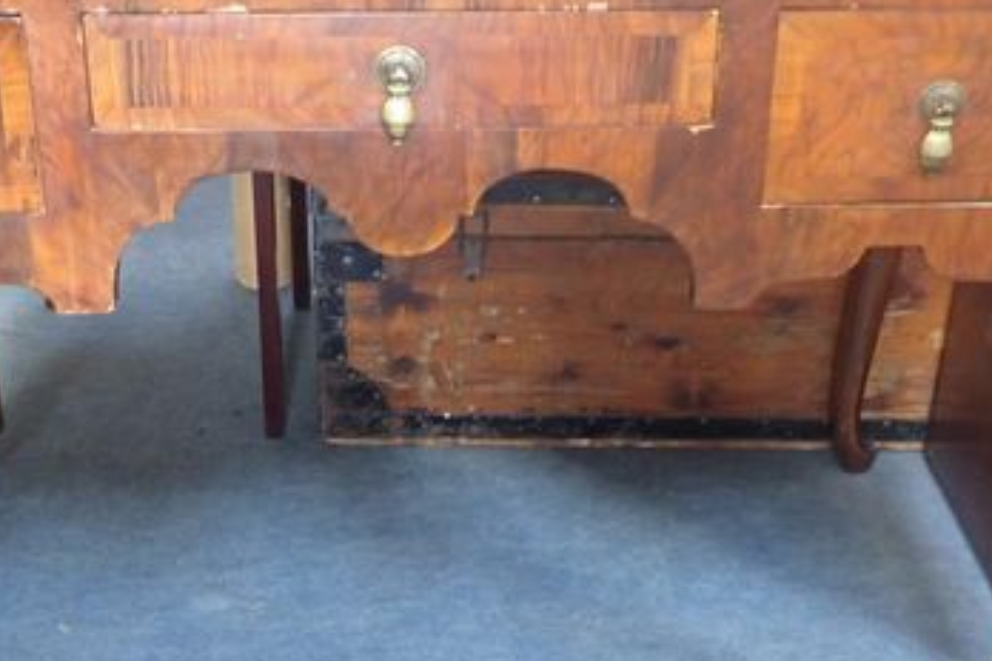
Let me know the depth of the dark wooden crate seen at (x=591, y=337). No need to be exact.
Approx. 2.3 metres.
Tell me how long the central drawer seen at (x=352, y=89) is, end to end. No need to be exact.
Approx. 0.4 metres.
the depth at the central drawer seen at (x=352, y=89)? No need to be exact.
Approx. 1.6 metres.
Tell me the distance from the viewpoint to the walnut dressing table seen at (x=397, y=78). No need to be exact.
Approx. 1.5 metres.
